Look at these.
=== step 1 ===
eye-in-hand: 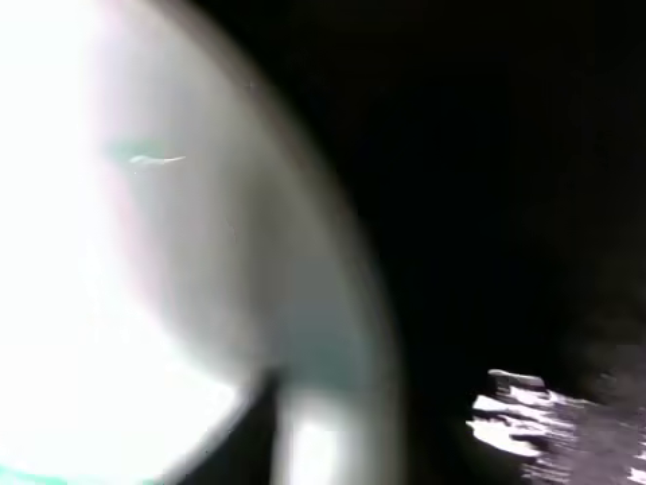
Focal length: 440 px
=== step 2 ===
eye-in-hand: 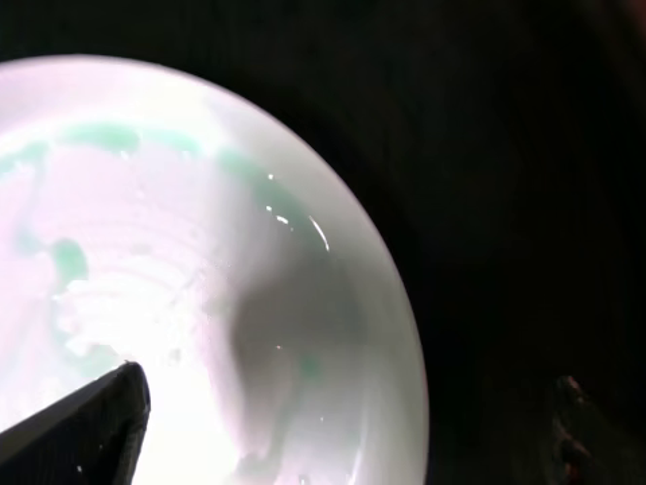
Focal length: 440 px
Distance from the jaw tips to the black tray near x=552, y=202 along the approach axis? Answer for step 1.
0.3 inches
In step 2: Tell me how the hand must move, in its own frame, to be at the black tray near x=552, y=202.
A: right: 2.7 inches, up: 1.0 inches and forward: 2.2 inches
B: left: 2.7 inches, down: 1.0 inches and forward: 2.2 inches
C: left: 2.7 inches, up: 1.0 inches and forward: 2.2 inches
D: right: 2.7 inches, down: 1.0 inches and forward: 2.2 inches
A
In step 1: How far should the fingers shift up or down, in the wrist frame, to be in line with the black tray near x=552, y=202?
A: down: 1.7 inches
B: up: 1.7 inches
B
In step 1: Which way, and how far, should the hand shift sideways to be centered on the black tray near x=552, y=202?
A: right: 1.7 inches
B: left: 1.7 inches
A
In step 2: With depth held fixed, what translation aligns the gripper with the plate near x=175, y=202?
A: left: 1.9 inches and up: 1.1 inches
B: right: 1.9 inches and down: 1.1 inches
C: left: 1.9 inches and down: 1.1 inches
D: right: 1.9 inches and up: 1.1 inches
A
